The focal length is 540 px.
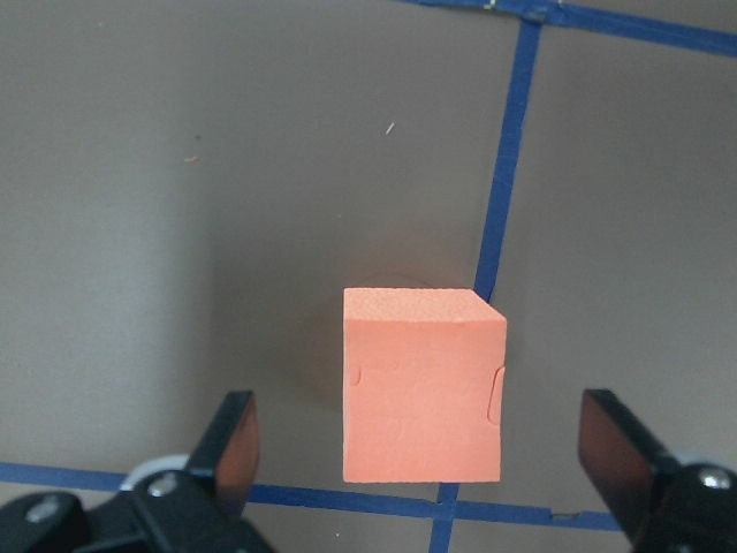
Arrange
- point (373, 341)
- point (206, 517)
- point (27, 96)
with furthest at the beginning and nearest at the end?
point (27, 96)
point (373, 341)
point (206, 517)

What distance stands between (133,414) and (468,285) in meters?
0.17

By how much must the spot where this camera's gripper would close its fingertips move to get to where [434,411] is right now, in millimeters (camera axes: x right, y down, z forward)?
(9, 12, 39)

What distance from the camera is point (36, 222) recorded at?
0.24 meters

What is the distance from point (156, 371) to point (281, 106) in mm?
134

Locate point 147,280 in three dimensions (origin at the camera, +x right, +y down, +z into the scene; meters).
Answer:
(-0.104, 0.003, 0.243)

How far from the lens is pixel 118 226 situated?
0.24 meters

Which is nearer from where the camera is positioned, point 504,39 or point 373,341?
point 373,341

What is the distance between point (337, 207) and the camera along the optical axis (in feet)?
0.80

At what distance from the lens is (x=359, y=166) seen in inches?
9.54

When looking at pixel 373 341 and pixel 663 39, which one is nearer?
pixel 373 341

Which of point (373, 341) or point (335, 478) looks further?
point (335, 478)

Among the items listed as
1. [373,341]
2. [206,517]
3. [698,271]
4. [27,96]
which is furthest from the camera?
[698,271]

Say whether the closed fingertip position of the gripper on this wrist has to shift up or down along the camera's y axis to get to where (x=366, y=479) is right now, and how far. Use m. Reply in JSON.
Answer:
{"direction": "down", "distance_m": 0.038}

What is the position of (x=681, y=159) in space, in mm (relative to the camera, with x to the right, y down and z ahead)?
(142, -54, 252)

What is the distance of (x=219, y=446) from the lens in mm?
116

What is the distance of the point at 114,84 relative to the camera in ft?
0.76

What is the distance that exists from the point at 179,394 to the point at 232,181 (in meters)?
0.10

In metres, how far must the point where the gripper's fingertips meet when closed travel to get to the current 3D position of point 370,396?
0.04

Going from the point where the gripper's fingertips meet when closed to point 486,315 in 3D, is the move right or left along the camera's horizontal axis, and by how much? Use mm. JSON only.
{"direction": "right", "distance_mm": 30}

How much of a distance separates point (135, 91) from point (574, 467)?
0.27m

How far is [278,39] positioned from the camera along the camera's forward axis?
0.23 metres

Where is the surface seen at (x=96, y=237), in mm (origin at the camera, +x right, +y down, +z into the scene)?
(-125, -16, 239)

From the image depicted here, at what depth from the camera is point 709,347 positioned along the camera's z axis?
266mm

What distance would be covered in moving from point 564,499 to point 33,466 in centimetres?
25.9

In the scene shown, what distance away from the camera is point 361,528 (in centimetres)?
26.8

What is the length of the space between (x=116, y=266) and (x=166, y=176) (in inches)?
1.83
